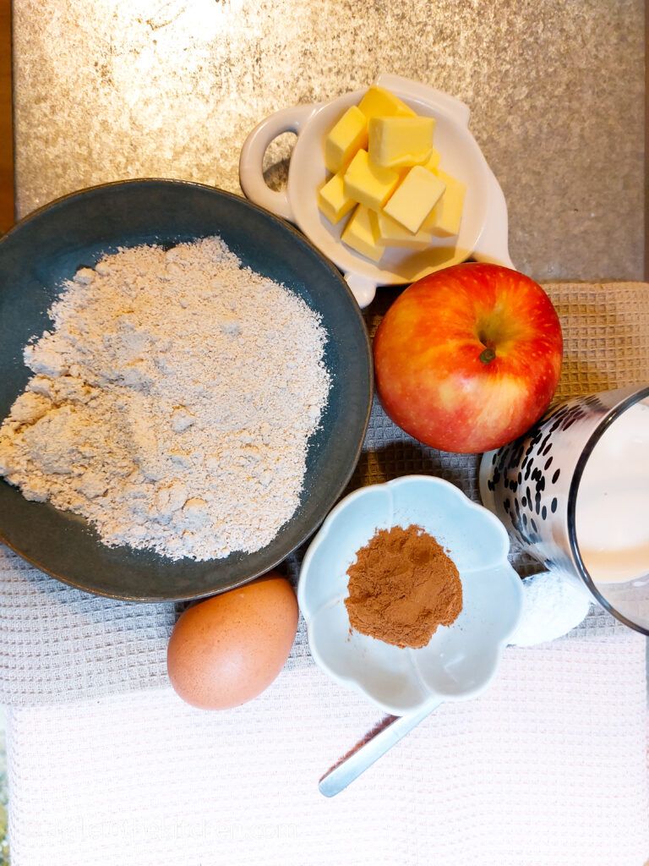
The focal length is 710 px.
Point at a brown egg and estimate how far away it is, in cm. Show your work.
Pixel: (232, 643)
Edges: (179, 694), (291, 587)
Apparent size = √((291 − 179)² + (694 − 587)²) = 155 px
Physical size ≈ 5.9 cm
Distance = focal length × physical size ÷ apparent size = 710 × 5.9 ÷ 155 = 27.0 cm
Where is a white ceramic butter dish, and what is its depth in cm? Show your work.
Pixel: (314, 172)
Edges: (242, 151), (506, 219)
Apparent size = √((506 − 242)² + (219 − 151)²) = 273 px
Physical size ≈ 10.9 cm
Distance = focal length × physical size ÷ apparent size = 710 × 10.9 ÷ 273 = 28.3 cm
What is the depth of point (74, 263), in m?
0.261
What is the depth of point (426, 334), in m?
0.250
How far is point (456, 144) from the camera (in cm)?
28.4
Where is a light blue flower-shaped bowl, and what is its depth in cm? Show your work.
Pixel: (448, 645)
Edges: (410, 475), (413, 711)
Apparent size = √((413 − 410)² + (711 − 475)²) = 236 px
Physical size ≈ 9.4 cm
Distance = focal length × physical size ÷ apparent size = 710 × 9.4 ÷ 236 = 28.3 cm
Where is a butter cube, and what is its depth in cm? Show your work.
Pixel: (415, 197)
Edges: (400, 222), (431, 172)
Apparent size = √((431 − 400)² + (222 − 172)²) = 59 px
Physical size ≈ 2.2 cm
Distance = focal length × physical size ÷ apparent size = 710 × 2.2 ÷ 59 = 26.5 cm
